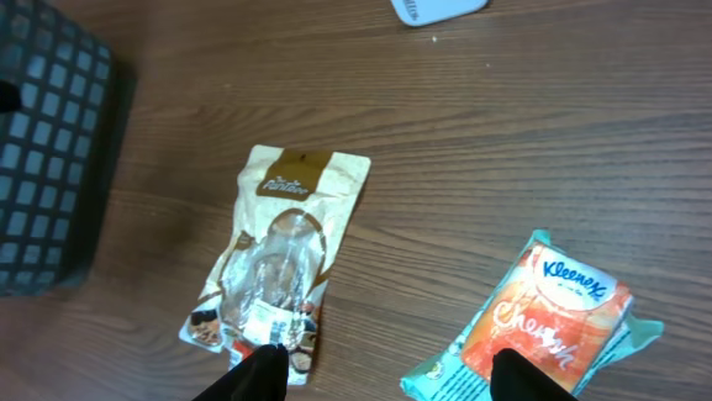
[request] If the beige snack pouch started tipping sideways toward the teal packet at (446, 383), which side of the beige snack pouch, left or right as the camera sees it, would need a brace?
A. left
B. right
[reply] B.
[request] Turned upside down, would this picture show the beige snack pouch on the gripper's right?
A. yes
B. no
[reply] A.
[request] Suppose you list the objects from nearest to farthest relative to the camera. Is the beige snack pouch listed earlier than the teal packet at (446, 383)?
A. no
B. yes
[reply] A.
